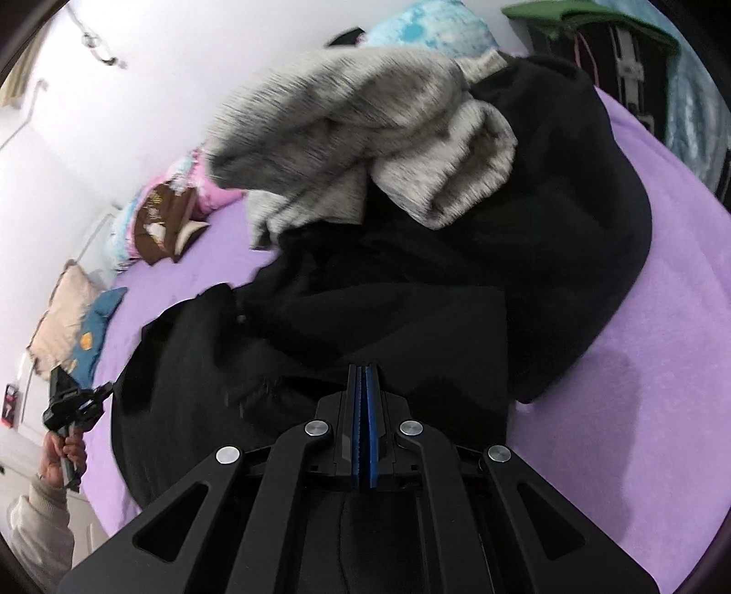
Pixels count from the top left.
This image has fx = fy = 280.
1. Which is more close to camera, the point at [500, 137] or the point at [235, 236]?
The point at [500, 137].
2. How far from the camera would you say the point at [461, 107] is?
~0.188 m.
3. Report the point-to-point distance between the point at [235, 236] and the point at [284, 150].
~0.441 m.
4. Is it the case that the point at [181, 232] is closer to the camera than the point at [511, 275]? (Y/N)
N.
